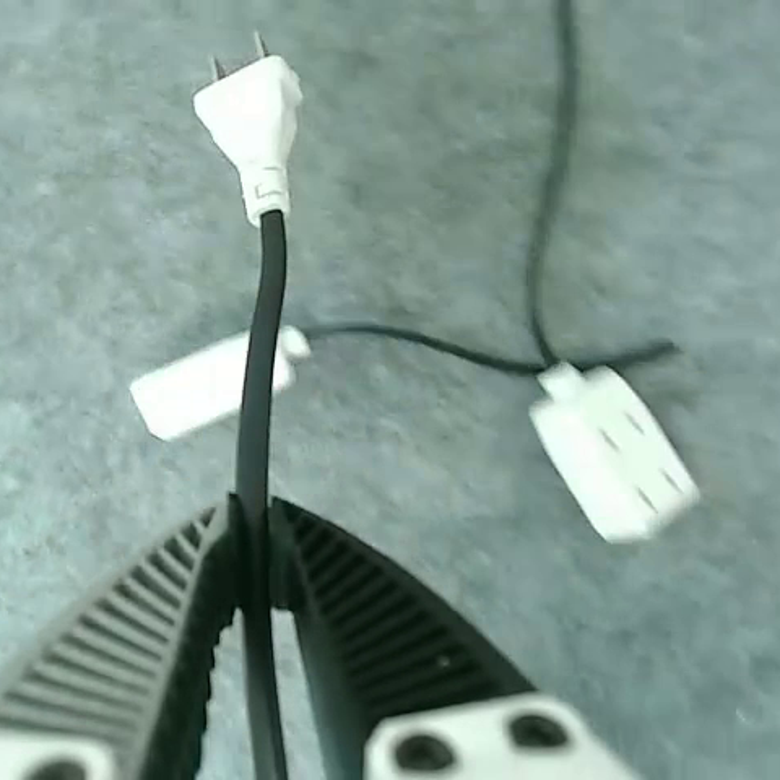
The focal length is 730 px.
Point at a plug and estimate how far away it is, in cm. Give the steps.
Location: (606, 446)
Edges: (563, 476), (653, 418)
Size in the image = √((653 - 563)² + (476 - 418)²) = 107 px
Real size ≈ 3.4 cm
Distance = focal length · real size / size in the image = 730 · 3.4 / 107 = 23.2 cm
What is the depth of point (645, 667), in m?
0.256
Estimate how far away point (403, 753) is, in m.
0.072
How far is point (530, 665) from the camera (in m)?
0.260
